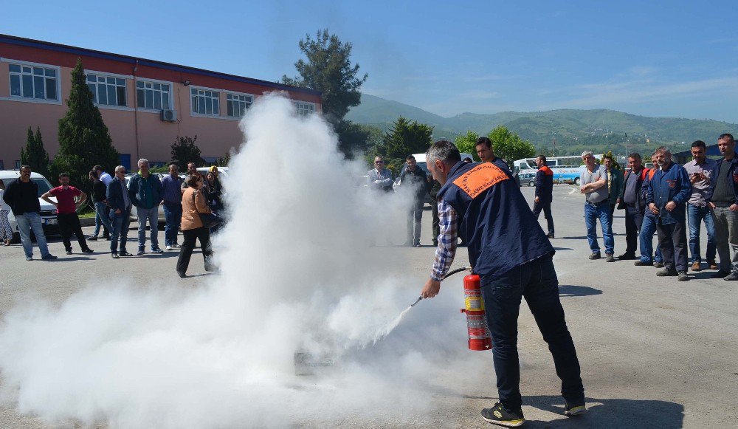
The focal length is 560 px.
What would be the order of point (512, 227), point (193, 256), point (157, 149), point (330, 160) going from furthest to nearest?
1. point (157, 149)
2. point (193, 256)
3. point (330, 160)
4. point (512, 227)

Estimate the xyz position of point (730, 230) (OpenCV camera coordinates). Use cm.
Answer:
(516, 23, 795)

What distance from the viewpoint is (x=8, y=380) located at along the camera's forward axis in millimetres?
4742

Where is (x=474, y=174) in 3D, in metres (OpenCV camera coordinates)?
(0.74, -0.28, 3.88)

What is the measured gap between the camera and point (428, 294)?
4.09 m

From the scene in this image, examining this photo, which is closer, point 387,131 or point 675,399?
point 675,399

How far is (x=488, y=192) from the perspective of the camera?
3766 mm

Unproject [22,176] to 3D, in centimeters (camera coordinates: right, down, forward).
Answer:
(-715, -79, 1151)

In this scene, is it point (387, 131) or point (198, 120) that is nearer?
point (198, 120)

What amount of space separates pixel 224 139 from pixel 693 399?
115 feet

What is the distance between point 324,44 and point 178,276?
4273cm

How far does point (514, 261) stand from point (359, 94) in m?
49.4

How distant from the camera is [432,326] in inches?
225

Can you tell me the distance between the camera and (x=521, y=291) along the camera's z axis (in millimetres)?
3727

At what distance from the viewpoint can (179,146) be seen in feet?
102

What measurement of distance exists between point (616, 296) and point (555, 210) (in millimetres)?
15947

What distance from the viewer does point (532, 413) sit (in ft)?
13.1

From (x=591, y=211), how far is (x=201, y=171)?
11463mm

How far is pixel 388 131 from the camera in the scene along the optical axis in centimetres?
5566

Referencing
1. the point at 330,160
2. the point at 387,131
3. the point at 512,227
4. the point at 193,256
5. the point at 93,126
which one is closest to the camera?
the point at 512,227

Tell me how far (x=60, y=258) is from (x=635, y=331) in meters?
11.2

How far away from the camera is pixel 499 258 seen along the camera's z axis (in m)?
3.69

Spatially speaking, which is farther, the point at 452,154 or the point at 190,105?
the point at 190,105
